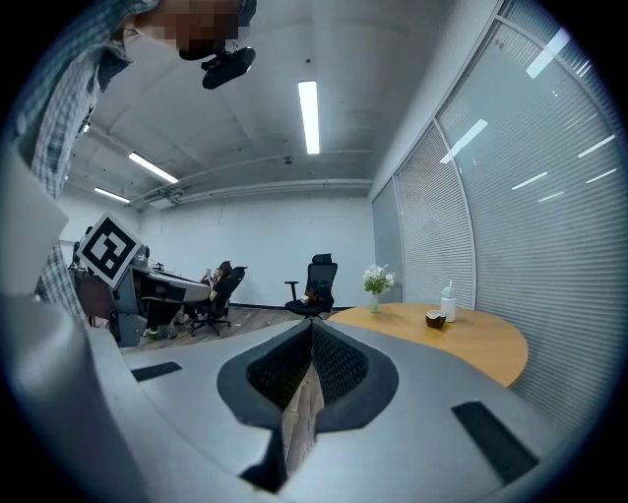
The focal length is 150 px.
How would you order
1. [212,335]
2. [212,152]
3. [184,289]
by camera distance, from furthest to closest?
[212,152] > [212,335] > [184,289]

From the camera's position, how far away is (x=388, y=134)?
5.832ft

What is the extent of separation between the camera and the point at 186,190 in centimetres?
316.2

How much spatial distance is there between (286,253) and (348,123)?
2866 millimetres

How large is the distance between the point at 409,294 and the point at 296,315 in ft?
6.818

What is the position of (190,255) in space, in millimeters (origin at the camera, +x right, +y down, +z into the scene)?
(-3286, 111, 3305)

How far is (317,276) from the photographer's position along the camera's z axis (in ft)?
7.142

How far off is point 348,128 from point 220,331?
4.048 meters

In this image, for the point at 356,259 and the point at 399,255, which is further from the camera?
the point at 356,259

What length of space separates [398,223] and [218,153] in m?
3.989

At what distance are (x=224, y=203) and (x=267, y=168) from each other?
1.423m

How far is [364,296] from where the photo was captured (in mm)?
3005

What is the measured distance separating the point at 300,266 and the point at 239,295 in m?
1.608

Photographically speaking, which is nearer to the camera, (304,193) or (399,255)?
(399,255)

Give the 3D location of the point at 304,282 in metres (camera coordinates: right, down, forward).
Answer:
(-0.200, 0.676, 3.145)

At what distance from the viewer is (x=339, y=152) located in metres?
2.248

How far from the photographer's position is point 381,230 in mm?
2537

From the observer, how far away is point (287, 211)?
3323 mm

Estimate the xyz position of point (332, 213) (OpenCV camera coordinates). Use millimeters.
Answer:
(407, -859, 3250)

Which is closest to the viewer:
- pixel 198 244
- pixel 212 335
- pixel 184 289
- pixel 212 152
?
pixel 184 289

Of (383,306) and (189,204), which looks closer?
(383,306)

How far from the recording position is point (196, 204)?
11.370ft

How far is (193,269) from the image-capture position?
326.3cm
